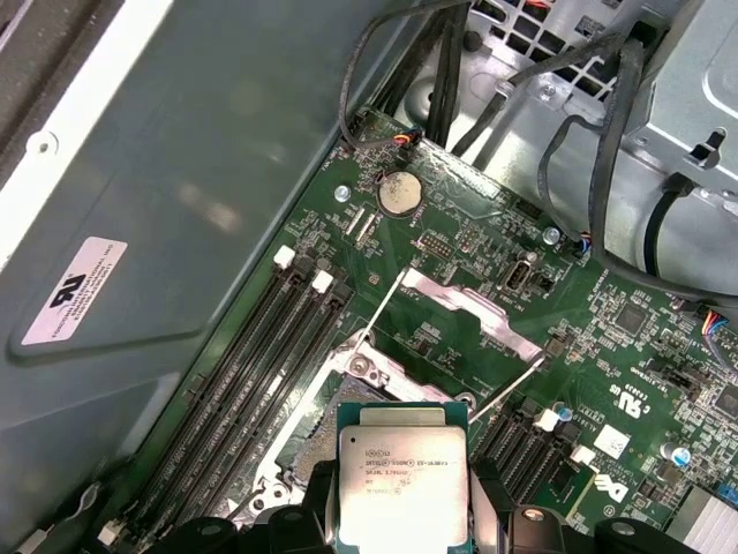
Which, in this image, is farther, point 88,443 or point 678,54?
point 88,443

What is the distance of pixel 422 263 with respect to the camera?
0.216 m

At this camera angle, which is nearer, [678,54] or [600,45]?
[678,54]

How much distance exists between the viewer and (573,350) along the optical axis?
0.693ft

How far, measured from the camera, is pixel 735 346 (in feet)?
0.685

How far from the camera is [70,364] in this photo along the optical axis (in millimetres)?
129

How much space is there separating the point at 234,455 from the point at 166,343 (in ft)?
0.227

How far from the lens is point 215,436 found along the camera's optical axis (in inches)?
8.57

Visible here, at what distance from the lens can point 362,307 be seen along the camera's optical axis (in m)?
0.217

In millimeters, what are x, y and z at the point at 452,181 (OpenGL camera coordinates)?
(40, 48, -217)

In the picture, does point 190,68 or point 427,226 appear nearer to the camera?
point 190,68

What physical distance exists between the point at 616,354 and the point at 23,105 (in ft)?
0.749

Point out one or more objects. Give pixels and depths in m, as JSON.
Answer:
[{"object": "grey case wall", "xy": [174, 174], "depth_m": 0.120}, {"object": "cpu cover", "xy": [473, 309], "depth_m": 0.212}]

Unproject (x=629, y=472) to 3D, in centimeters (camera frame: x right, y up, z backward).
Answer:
(12.1, -8.7, -20.9)

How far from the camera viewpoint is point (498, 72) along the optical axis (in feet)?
0.775

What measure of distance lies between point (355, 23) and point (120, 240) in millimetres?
117

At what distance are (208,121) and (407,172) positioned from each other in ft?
0.376

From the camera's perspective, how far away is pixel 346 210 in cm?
21.9
